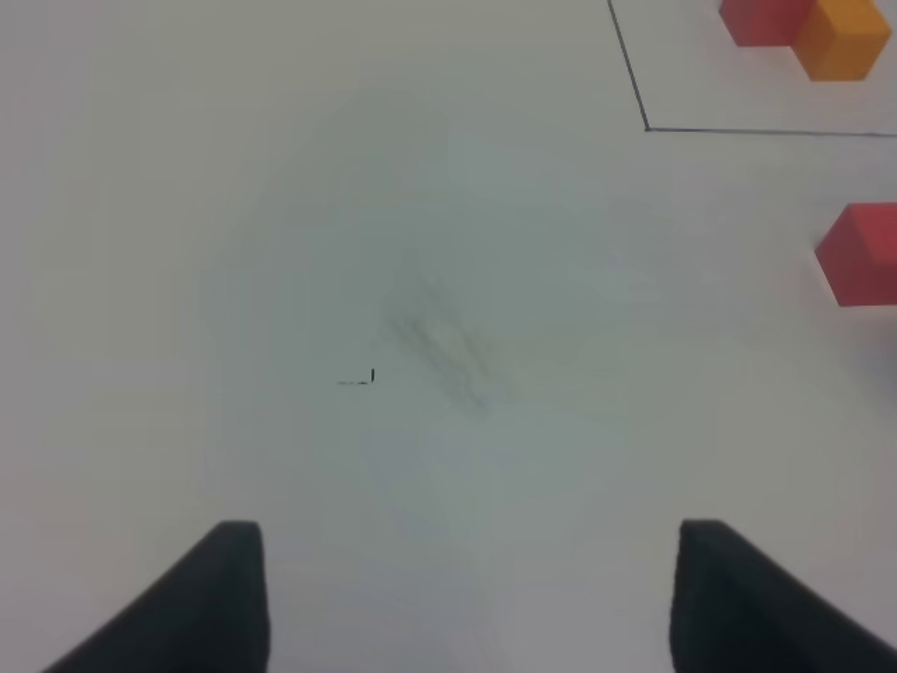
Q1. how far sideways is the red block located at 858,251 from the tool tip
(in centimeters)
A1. Roughly 21.5 cm to the right for the red block located at 858,251.

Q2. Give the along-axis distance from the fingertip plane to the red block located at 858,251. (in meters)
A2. About 0.341 m along the axis.

